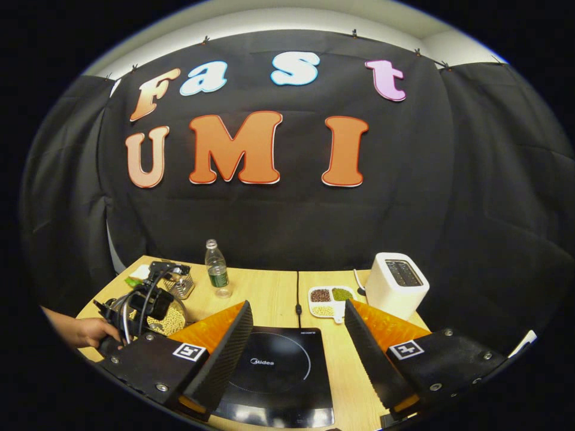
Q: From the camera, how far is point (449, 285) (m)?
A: Roughly 0.583 metres
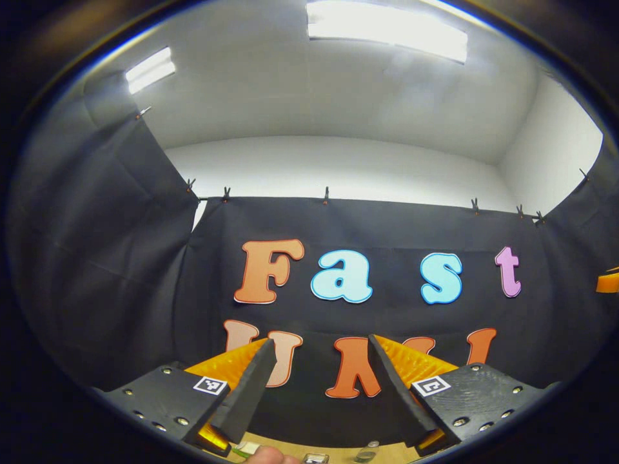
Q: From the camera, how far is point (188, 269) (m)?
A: Roughly 0.690 metres
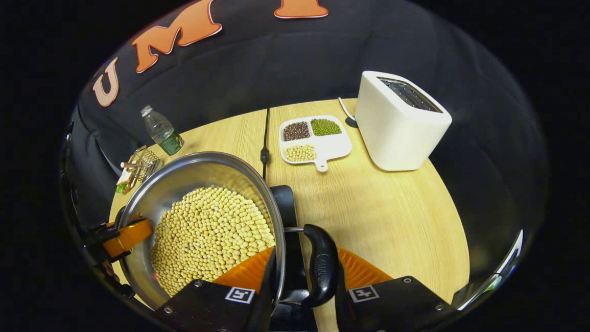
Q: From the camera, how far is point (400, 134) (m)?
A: Roughly 0.224 metres
